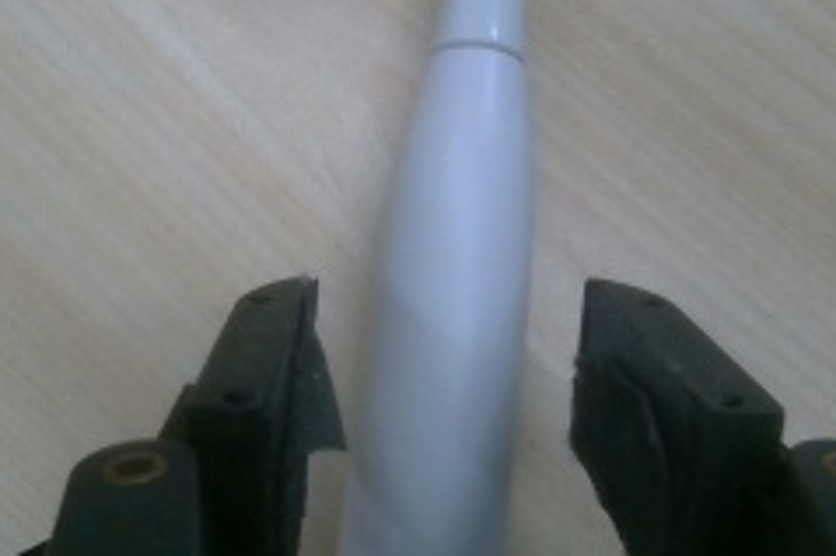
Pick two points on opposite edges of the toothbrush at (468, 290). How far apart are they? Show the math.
Real span ≈ 2.5 cm
Endpoints: (379, 282), (525, 296)
Span in pixels = √((525 − 379)² + (296 − 282)²) = 147 px
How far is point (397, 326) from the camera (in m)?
0.12
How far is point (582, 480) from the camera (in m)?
0.14
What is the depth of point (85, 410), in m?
0.14
